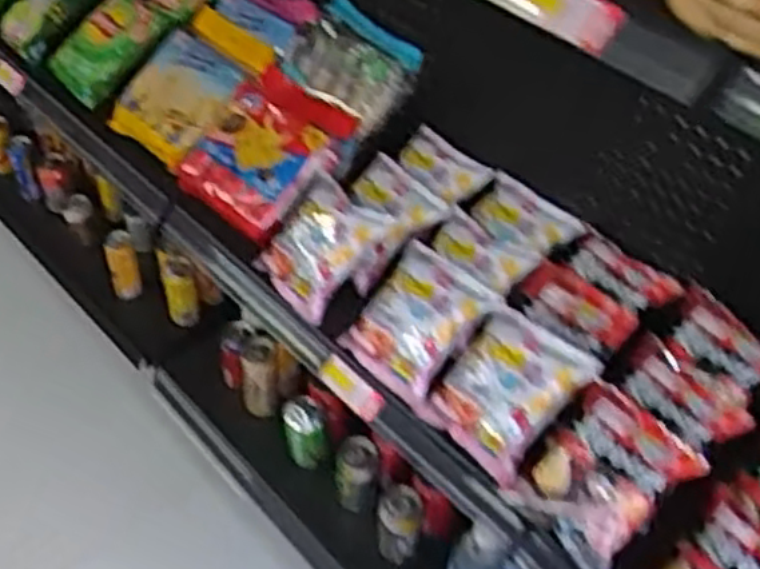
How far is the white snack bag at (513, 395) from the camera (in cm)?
107.7
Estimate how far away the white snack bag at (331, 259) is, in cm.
124.8
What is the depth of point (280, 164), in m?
1.324
